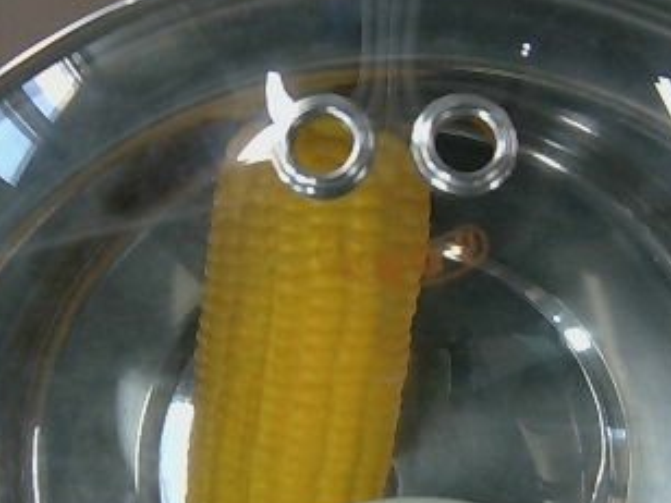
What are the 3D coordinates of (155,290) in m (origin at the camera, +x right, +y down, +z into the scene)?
(-0.045, 0.010, 0.251)

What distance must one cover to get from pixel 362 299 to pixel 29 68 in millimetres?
81

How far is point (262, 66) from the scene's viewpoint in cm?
19.7

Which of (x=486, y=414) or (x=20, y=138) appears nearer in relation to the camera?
(x=20, y=138)

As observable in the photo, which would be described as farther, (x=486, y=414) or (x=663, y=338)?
(x=486, y=414)

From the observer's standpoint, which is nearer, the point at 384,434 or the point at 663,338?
the point at 384,434

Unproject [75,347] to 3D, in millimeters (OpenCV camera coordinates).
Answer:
(-64, 24, 248)

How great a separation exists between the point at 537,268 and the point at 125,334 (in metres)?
0.108

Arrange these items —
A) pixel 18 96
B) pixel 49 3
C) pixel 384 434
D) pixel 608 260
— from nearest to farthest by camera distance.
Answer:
1. pixel 18 96
2. pixel 384 434
3. pixel 608 260
4. pixel 49 3

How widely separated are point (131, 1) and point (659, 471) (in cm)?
18.1

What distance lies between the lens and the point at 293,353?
21.5cm

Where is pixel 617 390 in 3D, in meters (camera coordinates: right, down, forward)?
(0.076, 0.038, 0.269)

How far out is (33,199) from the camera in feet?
0.669

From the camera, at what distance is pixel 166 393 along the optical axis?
0.267 m

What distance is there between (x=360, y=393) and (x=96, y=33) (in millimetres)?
92

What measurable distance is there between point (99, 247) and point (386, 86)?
7.5 cm

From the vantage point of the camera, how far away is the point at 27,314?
229mm

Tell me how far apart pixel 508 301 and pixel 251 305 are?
0.085 meters

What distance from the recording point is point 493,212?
10.01 inches

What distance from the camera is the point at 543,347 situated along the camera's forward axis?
275 millimetres

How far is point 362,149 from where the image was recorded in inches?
8.23

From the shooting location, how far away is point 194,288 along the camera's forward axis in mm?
256

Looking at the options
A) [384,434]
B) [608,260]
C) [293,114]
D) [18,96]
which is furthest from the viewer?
[608,260]
